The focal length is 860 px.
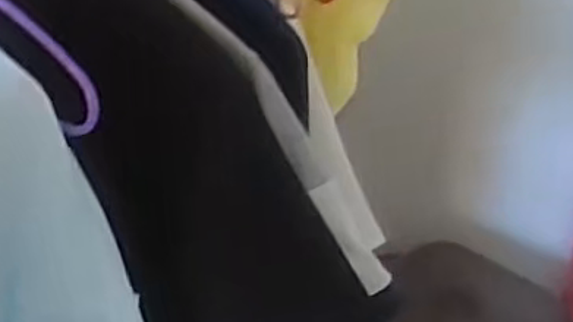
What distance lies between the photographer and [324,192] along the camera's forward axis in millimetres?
535

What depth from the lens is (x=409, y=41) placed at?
1.230 meters

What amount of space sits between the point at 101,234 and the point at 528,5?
76.3 centimetres

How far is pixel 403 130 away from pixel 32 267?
2.897ft

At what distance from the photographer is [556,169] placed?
113.1cm

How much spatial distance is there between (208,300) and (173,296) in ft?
0.079

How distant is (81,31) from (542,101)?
0.737 m

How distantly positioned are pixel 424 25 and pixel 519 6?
15.7 centimetres

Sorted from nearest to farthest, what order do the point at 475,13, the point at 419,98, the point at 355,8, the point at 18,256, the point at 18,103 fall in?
the point at 18,103
the point at 18,256
the point at 355,8
the point at 475,13
the point at 419,98

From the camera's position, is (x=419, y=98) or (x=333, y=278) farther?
(x=419, y=98)

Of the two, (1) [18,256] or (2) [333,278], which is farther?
(2) [333,278]

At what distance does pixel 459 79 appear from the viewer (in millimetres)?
1197

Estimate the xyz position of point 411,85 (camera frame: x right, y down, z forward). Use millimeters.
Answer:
(182, -110, 1261)

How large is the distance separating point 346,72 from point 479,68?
452 millimetres

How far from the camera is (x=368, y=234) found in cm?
59.9

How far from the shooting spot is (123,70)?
1.735 ft

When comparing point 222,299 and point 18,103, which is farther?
point 222,299

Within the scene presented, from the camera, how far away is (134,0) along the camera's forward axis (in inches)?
20.16

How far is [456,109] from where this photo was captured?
1.220 meters

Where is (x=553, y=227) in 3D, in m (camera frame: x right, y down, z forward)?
(0.362, 0.091, 1.162)

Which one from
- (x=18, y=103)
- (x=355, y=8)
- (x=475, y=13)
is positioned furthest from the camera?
(x=475, y=13)

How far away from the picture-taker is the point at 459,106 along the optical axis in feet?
3.982

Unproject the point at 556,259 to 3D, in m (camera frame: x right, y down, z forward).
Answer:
(0.371, 0.136, 1.178)
